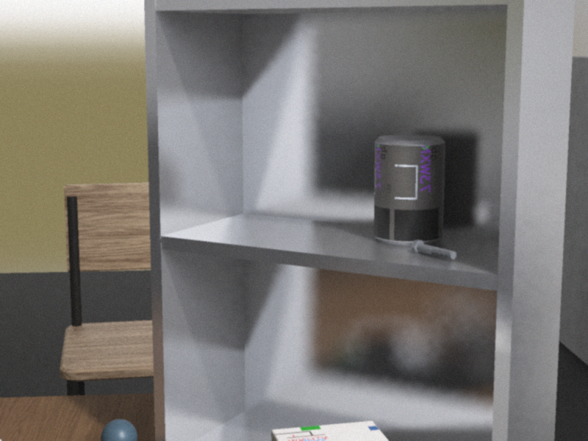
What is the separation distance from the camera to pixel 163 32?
1090mm

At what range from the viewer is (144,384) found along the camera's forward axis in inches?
145.68

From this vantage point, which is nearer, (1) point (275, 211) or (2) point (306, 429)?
(2) point (306, 429)

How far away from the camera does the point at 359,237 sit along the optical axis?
3.631 feet

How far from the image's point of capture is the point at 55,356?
4.03 m

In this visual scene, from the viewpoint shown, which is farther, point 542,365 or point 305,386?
point 305,386

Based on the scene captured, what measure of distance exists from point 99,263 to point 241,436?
1.64 m

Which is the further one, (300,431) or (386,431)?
(386,431)

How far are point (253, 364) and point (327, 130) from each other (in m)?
0.32

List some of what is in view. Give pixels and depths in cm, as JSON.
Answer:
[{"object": "bolt", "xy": [422, 248], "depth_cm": 101.6}]

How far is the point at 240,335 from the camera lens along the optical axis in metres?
1.28

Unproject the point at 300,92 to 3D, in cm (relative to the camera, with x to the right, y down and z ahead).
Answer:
(0.8, -15.1, 119.5)

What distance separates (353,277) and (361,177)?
0.12m

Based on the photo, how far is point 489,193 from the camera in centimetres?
110.0

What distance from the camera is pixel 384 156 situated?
1059 mm

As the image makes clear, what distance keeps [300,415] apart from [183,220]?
0.30 meters

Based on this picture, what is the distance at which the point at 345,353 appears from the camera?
4.001 ft

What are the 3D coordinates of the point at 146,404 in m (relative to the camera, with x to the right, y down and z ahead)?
(-0.199, 0.249, 1.374)
